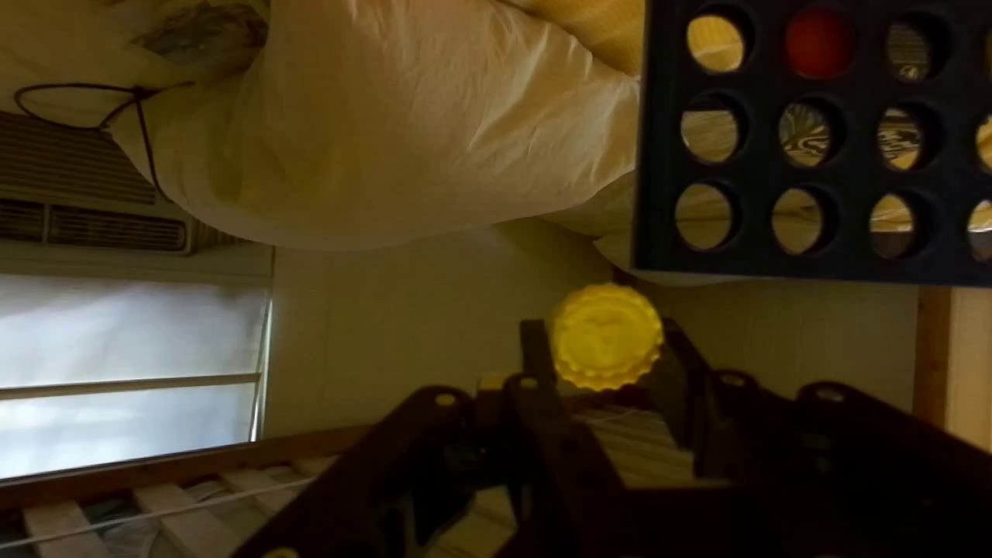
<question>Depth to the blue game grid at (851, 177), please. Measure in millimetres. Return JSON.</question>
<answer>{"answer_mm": 204}</answer>
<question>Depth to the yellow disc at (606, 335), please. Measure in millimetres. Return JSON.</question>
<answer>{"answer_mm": 153}</answer>
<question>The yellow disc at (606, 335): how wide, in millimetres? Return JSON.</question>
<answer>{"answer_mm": 31}</answer>
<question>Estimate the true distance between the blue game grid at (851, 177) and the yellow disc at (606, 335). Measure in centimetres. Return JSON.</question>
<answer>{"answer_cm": 12.1}</answer>
